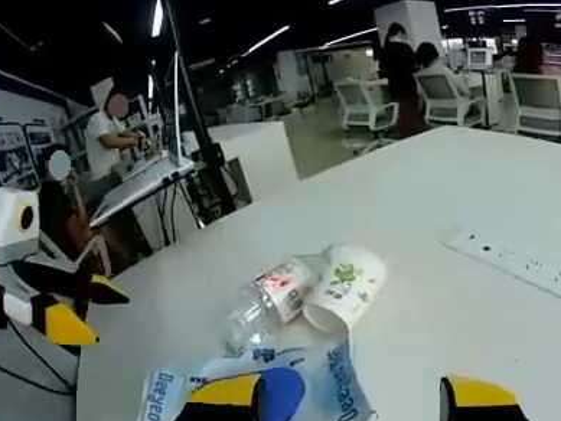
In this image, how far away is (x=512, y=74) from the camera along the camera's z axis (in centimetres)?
159.4

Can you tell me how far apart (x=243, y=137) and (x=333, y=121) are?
3262 millimetres

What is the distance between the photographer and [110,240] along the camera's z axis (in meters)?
1.723

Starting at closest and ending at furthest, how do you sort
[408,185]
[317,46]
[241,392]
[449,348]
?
[241,392]
[449,348]
[408,185]
[317,46]

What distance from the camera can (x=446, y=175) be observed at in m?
0.562

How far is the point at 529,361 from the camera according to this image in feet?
0.559

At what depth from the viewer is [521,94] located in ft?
5.336

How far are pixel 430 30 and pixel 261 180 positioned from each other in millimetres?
4916

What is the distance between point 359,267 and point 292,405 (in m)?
0.151

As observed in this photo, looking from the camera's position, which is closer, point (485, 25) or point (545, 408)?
point (545, 408)

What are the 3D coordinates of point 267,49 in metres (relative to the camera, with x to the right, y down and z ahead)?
(-0.363, -2.917, 5.013)

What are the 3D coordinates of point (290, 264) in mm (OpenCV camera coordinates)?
(11, 60, 337)

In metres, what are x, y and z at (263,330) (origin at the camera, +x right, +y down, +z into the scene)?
(-0.022, 0.128, 0.312)

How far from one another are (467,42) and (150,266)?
11.817 ft

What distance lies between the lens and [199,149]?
0.778 m

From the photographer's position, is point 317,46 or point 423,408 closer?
point 423,408

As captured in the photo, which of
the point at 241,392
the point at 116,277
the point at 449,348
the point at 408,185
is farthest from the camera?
the point at 116,277

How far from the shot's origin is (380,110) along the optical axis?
293.9 centimetres

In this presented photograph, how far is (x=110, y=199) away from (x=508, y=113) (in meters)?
3.934

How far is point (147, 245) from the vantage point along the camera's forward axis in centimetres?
198.6

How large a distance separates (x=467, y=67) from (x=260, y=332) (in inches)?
142.16

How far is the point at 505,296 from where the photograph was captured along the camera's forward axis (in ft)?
0.807

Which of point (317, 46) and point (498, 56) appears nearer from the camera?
point (498, 56)
